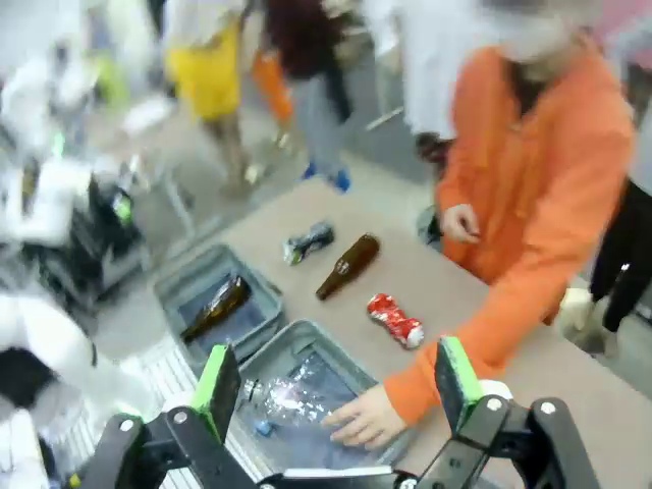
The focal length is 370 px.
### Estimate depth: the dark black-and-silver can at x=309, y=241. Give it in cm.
88.7cm

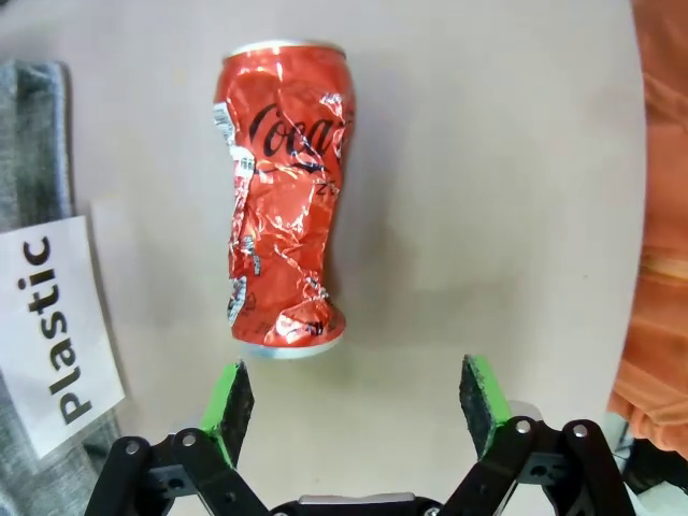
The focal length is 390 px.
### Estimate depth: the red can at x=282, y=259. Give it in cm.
14.8cm

